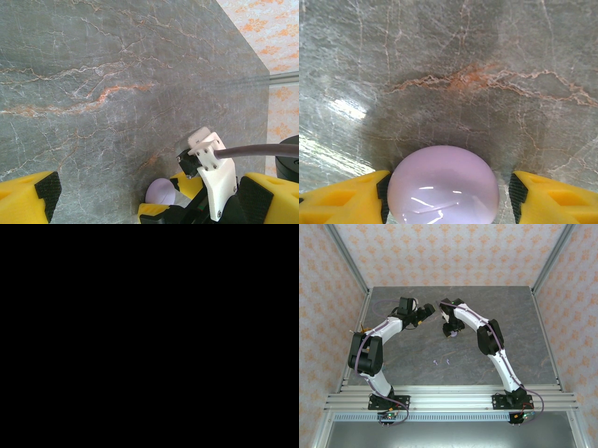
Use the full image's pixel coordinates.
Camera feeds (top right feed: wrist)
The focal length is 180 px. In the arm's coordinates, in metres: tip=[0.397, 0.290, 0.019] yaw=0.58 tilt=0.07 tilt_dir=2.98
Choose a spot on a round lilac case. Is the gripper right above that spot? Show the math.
Round lilac case: pixel (443, 187)
Going straight down, the gripper lands at: (451, 179)
Offset right in the image: about -0.002 m
Offset up in the image: about 0.013 m (as if seen from straight overhead; perspective puts the point's pixel below the landing spot)
Image right, in the arm's axes = (cos(yaw), sin(yaw)) = (cos(0.58), sin(0.58)) = (0.836, 0.548)
Image up, in the arm's axes = (-sin(yaw), cos(yaw)) = (-0.548, 0.836)
Move = offset right * image right + offset up * image up = -0.002 * (0.836, 0.548) + 0.013 * (-0.548, 0.836) = (-0.009, 0.010) m
New position = tip + move = (0.397, 0.290) + (-0.009, 0.010) = (0.388, 0.300) m
Distance to move = sqrt((-0.009)^2 + 0.010^2) = 0.013 m
Lined up (within 0.02 m)? 0.013 < 0.02, so yes
